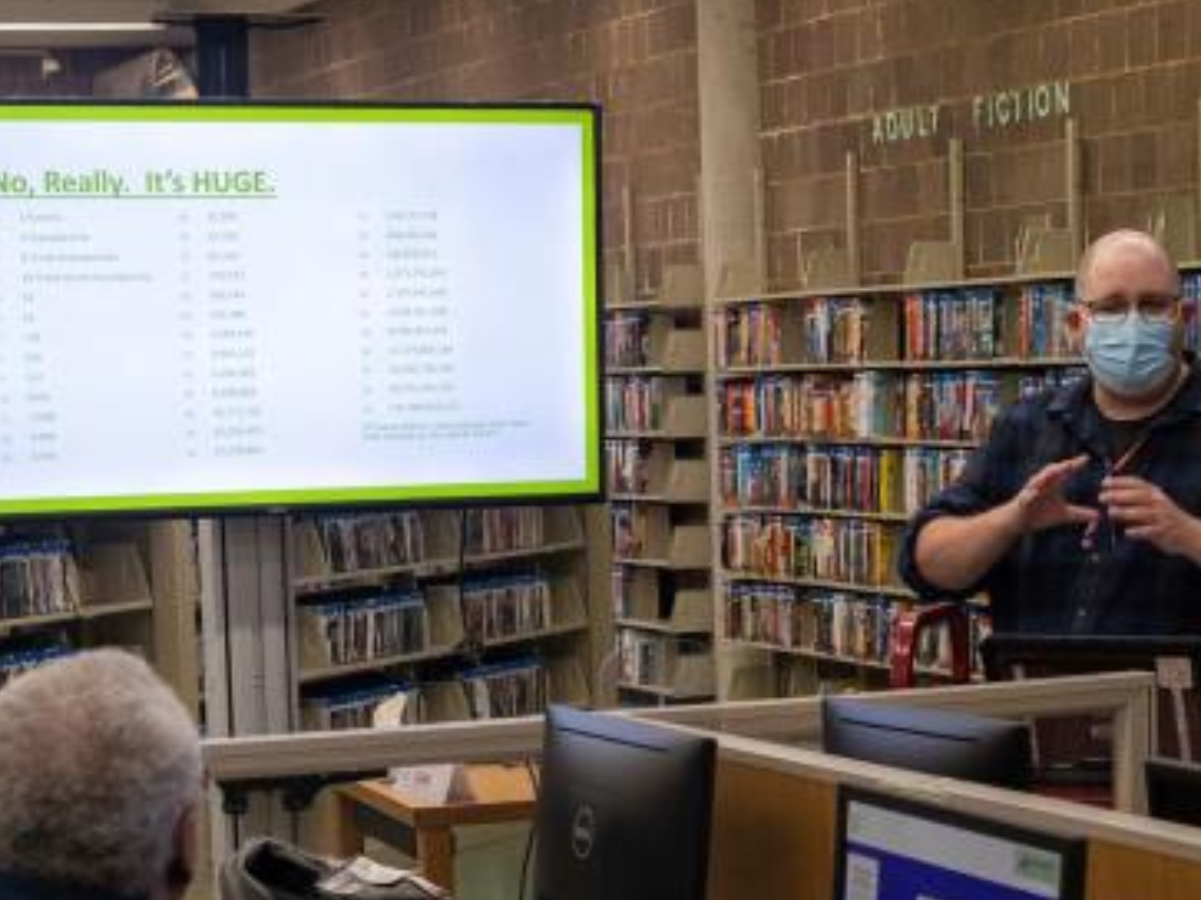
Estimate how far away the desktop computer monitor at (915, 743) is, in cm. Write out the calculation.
Edge pixels: (822, 719), (1033, 758)
Physical size ≈ 26.5 cm
Apparent size = sqrt((1033 - 822)^2 + (758 - 719)^2) = 215 px
Focal length ≈ 3110 px
Distance = focal length * physical size / apparent size = 3110 * 26.5 / 215 = 383.3 cm
